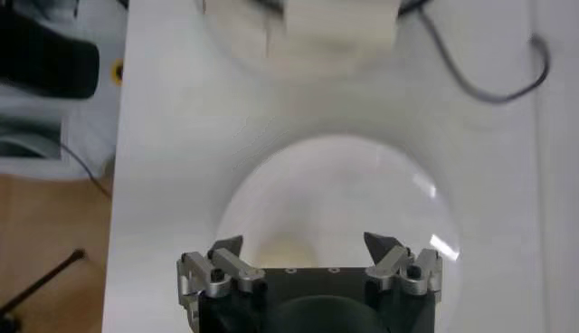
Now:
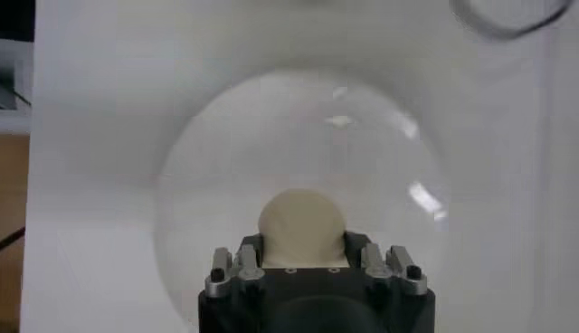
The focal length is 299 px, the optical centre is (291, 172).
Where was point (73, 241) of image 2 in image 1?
[142, 281]
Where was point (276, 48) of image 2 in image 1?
[309, 116]
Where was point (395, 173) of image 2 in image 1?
[412, 218]
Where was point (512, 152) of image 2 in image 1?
[512, 197]
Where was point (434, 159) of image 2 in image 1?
[445, 206]
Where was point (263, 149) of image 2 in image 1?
[301, 201]
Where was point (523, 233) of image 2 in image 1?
[529, 270]
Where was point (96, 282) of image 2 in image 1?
[160, 318]
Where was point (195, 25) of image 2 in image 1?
[244, 101]
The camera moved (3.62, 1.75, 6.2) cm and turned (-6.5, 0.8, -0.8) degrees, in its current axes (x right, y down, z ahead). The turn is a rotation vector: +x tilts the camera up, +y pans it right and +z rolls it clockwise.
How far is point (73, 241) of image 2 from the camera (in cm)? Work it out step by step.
Same point in image 1: (142, 281)
Lens distortion: small
Corrected for the turn = (142, 281) rotated by (6.5, -0.8, 0.8) degrees = (141, 243)
Disparity in x = 141 - 73 = 68 px
Pixels from centre = 141 - 291 = -150 px
Depth = (focal length × move right - pixels from centre × move ahead) / disparity = (299 × 3.62 - (-150) × 6.2) / 68 = (1082.38 - (-930)) / 68 = 2012.38 / 68 = 29.6 cm
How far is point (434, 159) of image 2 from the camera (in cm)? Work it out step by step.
Same point in image 1: (445, 206)
Lens distortion: small
Corrected for the turn = (445, 206) rotated by (6.5, -0.8, 0.8) degrees = (438, 174)
Disparity in y = 174 - 159 = 15 px
Pixels from centre = 174 - 172 = 2 px
Depth = (focal length × move down - pixels from centre × move ahead) / disparity = (299 × 1.75 - 2 × 6.2) / 15 = (523.25 - 12.4) / 15 = 510.85 / 15 = 34.1 cm
